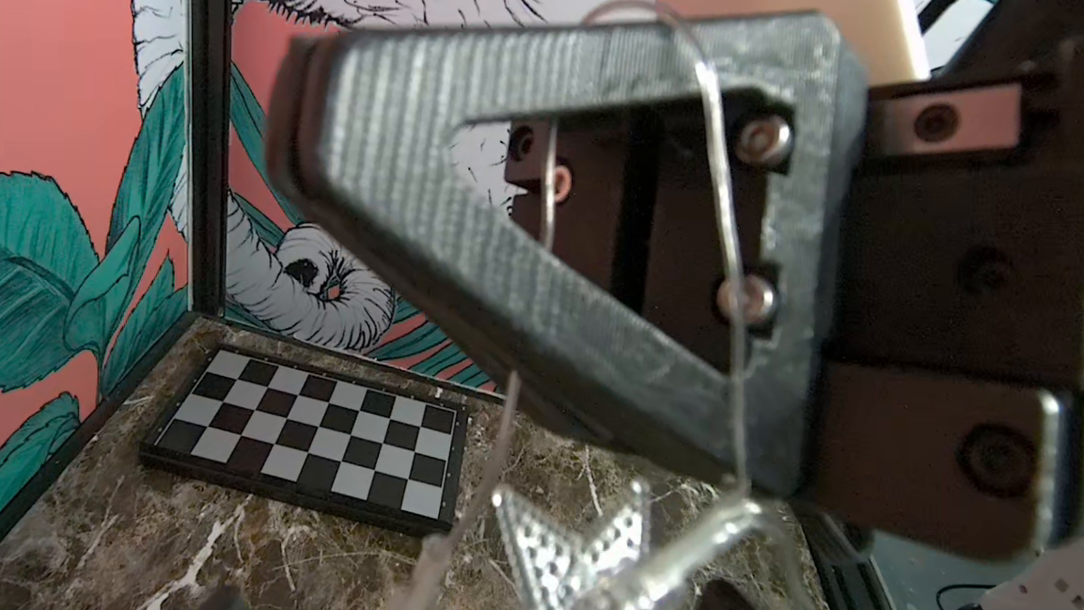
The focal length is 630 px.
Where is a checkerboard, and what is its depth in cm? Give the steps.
Location: (325, 443)
Edge pixels: (177, 407), (458, 474)
Apparent span = sqrt((458 - 177)^2 + (474 - 407)^2) = 289 px
Physical span: about 27.1 cm
Distance = focal length * physical span / apparent span = 630 * 27.1 / 289 = 59.1 cm
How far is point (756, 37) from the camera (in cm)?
8.8
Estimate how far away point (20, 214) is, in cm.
48.6
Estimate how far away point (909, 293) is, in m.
0.093
